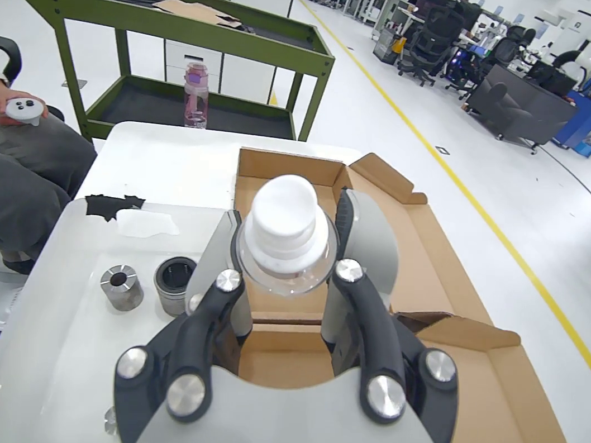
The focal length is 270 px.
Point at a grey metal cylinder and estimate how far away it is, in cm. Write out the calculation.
Location: (119, 283)
Endpoints: (110, 267), (135, 307)
Apparent size = √((135 − 110)² + (307 − 267)²) = 47 px
True size ≈ 6.0 cm
Distance from the camera = focal length × true size / apparent size = 270 × 6.0 / 47 = 34.5 cm
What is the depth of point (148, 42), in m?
2.33
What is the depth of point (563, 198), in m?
2.55
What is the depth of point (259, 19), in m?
0.86
